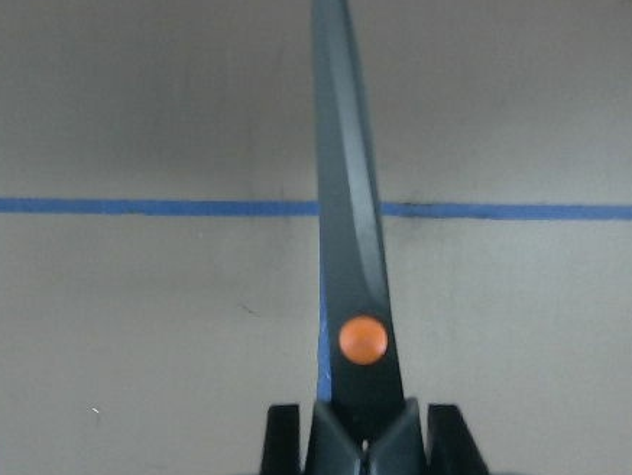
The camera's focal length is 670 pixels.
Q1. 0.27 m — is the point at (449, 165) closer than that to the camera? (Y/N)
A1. N

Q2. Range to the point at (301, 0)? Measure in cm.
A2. Somewhere near 42.6 cm.

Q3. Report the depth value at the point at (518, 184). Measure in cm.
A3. Roughly 44.9 cm.

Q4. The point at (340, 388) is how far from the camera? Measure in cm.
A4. It's roughly 14.9 cm from the lens.

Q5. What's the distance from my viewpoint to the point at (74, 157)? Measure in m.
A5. It's roughly 0.441 m from the lens.

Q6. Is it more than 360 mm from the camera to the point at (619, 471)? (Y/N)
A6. Y

